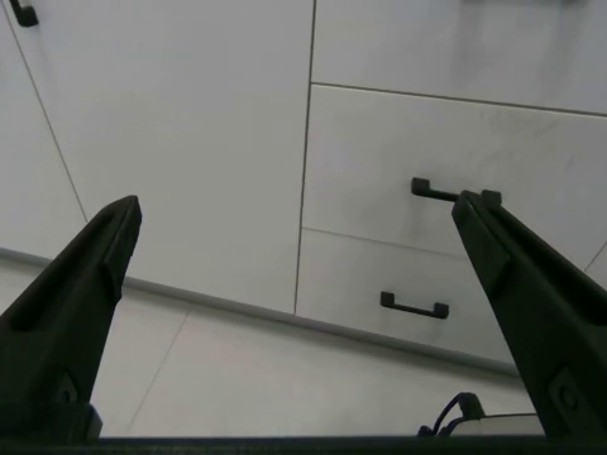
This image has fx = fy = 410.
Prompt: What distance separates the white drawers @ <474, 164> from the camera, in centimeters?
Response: 46.3 centimeters.

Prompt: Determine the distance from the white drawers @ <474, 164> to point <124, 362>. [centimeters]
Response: 64.9 centimeters.

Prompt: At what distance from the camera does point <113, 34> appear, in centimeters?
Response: 46.3 centimeters.

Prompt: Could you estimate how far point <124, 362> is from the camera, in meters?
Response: 0.721 meters.

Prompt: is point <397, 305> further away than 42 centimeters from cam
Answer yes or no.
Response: Yes.

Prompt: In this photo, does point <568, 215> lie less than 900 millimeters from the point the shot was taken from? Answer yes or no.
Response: Yes.

